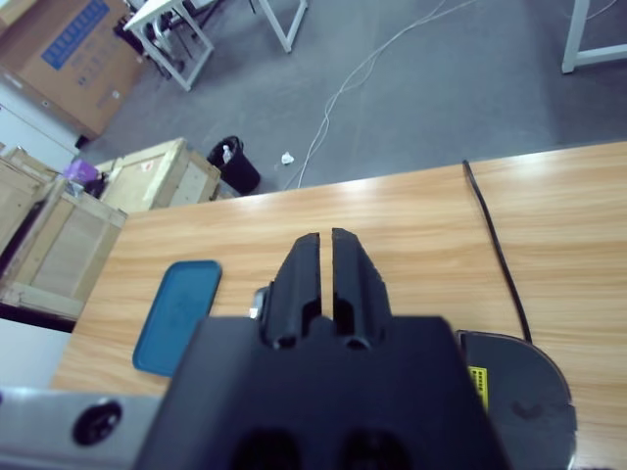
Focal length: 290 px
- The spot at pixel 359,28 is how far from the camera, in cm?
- Its depth is about 231.0 centimeters.
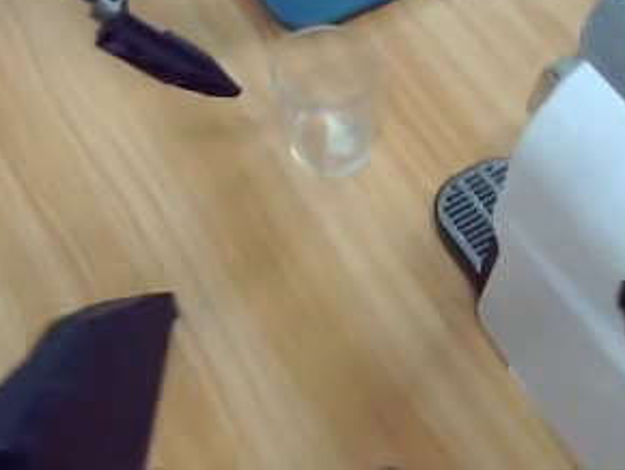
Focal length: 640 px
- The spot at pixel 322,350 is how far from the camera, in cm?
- Its depth is about 44.5 centimeters.
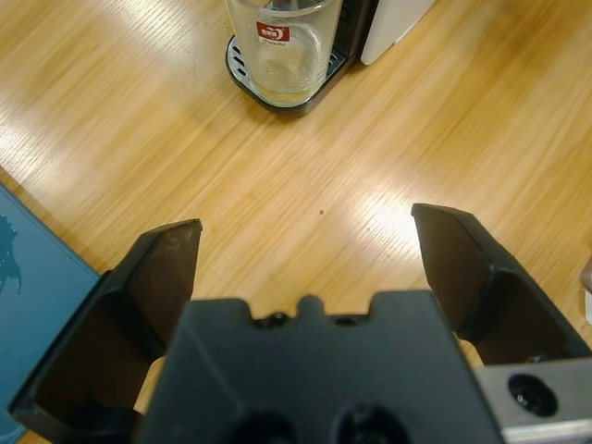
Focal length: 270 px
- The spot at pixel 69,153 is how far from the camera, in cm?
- Its depth is about 22.9 centimeters.
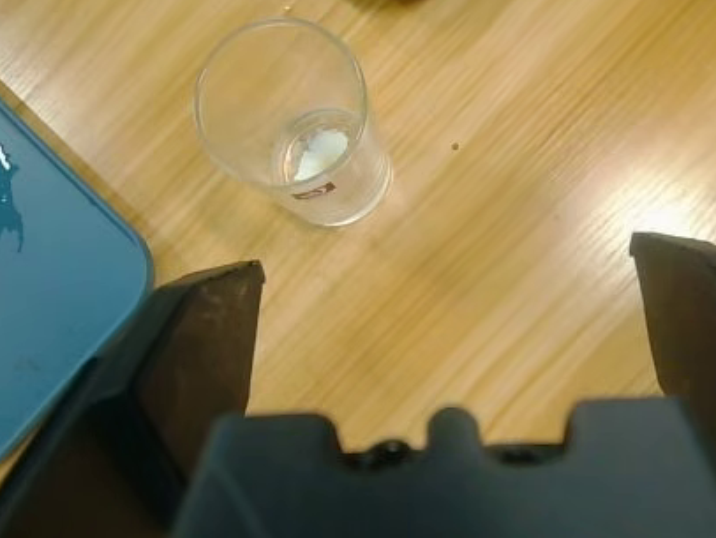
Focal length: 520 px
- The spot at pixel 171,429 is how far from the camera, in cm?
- Its depth is about 8.7 centimeters.
